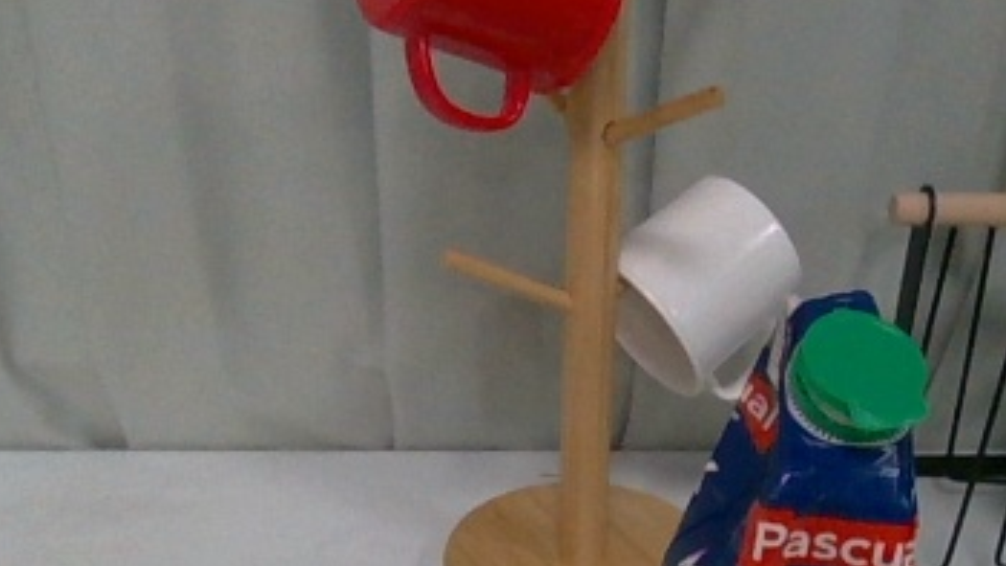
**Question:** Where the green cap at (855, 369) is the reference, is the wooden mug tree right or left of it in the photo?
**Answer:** left

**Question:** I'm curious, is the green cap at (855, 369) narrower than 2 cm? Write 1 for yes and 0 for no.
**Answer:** 0

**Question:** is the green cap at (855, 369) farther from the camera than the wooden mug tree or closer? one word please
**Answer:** closer

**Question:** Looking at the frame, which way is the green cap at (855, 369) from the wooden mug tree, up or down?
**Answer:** up

